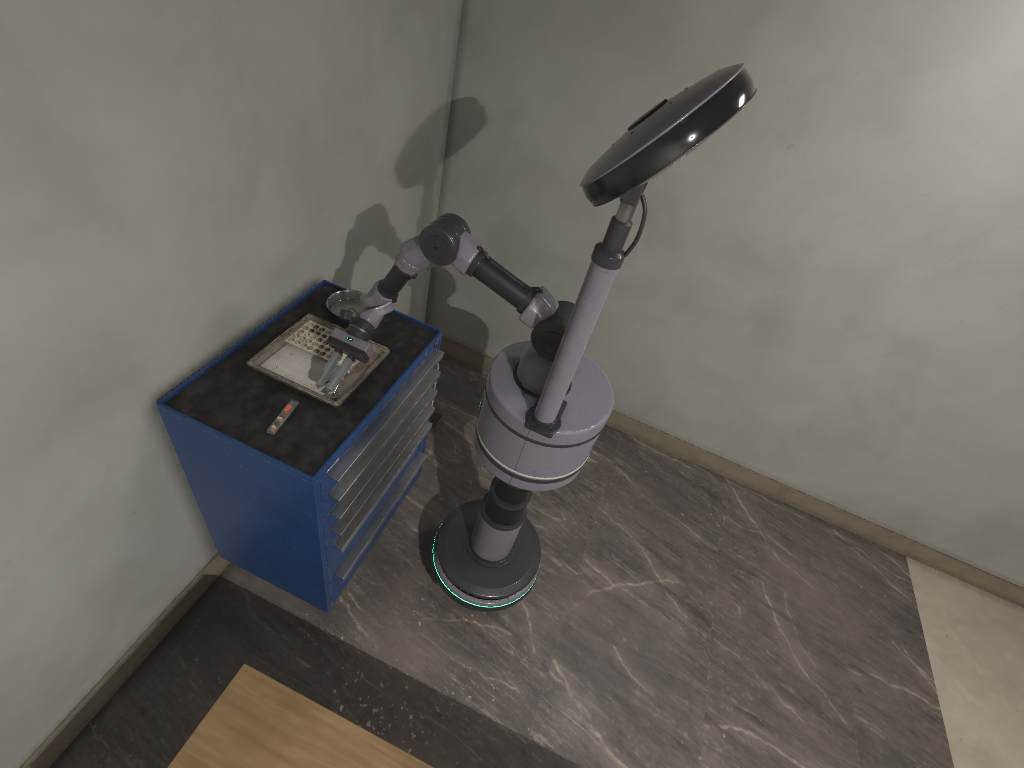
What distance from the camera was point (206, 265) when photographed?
49.78 inches

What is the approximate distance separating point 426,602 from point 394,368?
1034mm

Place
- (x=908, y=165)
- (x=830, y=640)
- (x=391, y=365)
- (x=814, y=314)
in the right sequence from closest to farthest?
(x=391, y=365) < (x=908, y=165) < (x=814, y=314) < (x=830, y=640)

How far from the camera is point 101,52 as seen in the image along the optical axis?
2.827 ft

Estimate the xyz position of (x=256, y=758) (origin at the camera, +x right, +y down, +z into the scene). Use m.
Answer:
(-0.508, 0.744, 1.004)

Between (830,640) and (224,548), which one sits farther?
(830,640)

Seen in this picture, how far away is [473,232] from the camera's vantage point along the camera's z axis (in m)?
2.473

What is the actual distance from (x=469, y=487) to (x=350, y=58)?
1752 millimetres

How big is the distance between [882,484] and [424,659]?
2.308m

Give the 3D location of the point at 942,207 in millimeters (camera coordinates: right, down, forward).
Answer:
(1484, -608, 1742)

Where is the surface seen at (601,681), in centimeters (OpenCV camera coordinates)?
(34.5, 114.6, 194.7)

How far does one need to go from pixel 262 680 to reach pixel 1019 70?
2586 mm

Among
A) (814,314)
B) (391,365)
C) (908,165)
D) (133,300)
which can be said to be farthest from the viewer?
(814,314)

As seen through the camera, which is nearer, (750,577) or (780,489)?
(750,577)

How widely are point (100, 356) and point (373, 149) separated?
1071 millimetres

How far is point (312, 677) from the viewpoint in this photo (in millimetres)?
1757

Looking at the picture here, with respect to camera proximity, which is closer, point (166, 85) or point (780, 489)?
point (166, 85)

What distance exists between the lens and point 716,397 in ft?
8.349

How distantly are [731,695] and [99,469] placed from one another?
7.475ft

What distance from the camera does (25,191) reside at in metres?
0.841

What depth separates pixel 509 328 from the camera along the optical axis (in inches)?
108.53

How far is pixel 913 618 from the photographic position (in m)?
2.446

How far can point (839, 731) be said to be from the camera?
6.581 feet
